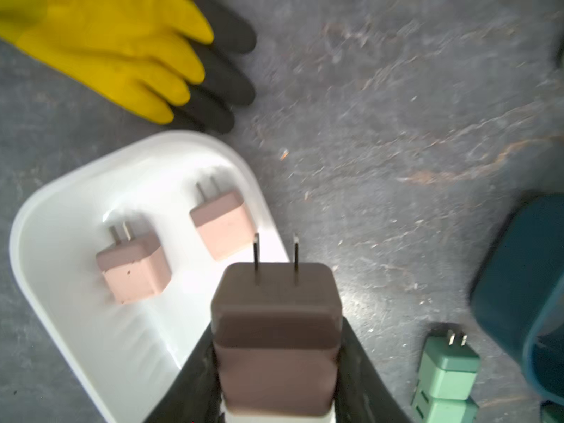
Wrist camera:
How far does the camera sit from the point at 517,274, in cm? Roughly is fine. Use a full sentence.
The z-distance from the camera to the point at 517,274 is 20 cm.
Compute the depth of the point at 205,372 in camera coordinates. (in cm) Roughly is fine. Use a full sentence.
The point at 205,372 lies at roughly 7 cm from the camera.
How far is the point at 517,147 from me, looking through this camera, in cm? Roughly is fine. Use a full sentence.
The camera is separated from the point at 517,147 by 22 cm.
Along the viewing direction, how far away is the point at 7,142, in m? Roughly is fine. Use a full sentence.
The depth of the point at 7,142 is 0.19 m.
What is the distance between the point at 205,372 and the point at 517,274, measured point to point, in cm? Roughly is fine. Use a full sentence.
A string stretched from the point at 205,372 to the point at 517,274 would measure 26 cm.
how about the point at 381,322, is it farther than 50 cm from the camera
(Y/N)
N
